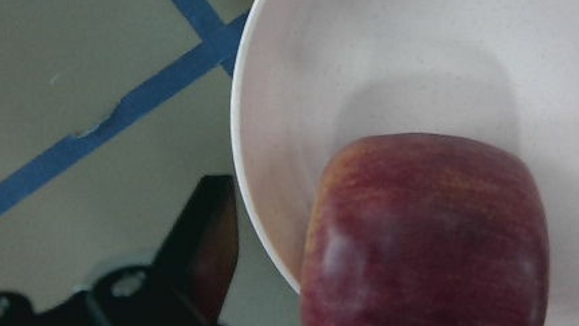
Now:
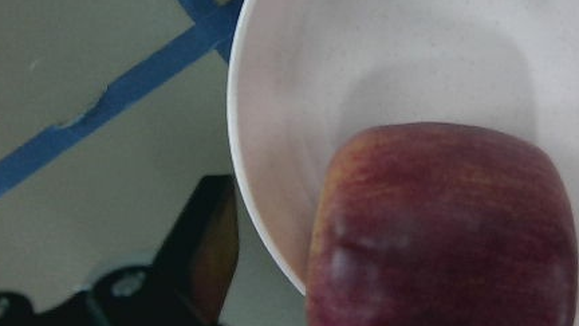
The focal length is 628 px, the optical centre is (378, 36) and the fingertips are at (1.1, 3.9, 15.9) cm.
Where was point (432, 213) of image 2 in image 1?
[415, 215]
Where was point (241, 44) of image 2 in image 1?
[244, 58]
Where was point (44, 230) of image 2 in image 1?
[59, 233]
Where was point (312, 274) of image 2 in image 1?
[306, 271]
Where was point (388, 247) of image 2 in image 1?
[374, 245]
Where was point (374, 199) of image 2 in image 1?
[362, 201]
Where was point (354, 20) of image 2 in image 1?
[349, 38]
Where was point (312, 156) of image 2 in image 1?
[310, 165]
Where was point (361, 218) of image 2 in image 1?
[350, 219]
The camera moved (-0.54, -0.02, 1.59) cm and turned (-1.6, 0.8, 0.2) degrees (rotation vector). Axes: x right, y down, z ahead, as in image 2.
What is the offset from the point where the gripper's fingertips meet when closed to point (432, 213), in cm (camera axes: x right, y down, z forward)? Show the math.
Match in image 1: (415, 215)
Lens distortion: small
With the camera's turn undone = (415, 215) rotated by (1.6, -0.8, -0.2) degrees = (407, 196)
Disparity in x = 407 − 432 = -25 px
Pixels from centre = 407 − 378 = 29 px
Depth = (focal length × move right − pixels from centre × move ahead) / disparity = (628 × (-0.54) − 29 × 1.59) / (-25) = (-339.12 − 46.11) / (-25) = -385.23 / (-25) = 15.4 cm
Right of the camera = (x − centre x) × depth / focal length = (432 − 378) × 15.4 / 628 = 1.3 cm
Down from the camera = (y − centre y) × depth / focal length = (213 − 36) × 15.4 / 628 = 4.3 cm
From the fingertips = (right, down, depth) − fingertips = (1.3, 4.3, 15.4) − (1.1, 3.9, 15.9) = (0.2, 0.4, -0.5) cm
Between the fingers? yes
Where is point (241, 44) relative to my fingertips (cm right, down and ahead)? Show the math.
Match in image 1: (244, 58)
Lens distortion: small
With the camera's turn undone = (244, 58) rotated by (1.6, -0.8, -0.2) degrees = (235, 41)
Disparity in x = 235 − 241 = -6 px, too small to triangulate
Estimated depth ≈ 17.4 cm
Right of the camera = (x − centre x) × depth / focal length = (241 − 378) × 17.4 / 628 = -3.8 cm
Down from the camera = (y − centre y) × depth / focal length = (44 − 36) × 17.4 / 628 = 0.2 cm
From the fingertips = (right, down, depth) − fingertips = (-3.8, 0.2, 17.4) − (1.1, 3.9, 15.9) = (-4.9, -3.7, 1.5) cm
Between the fingers? no
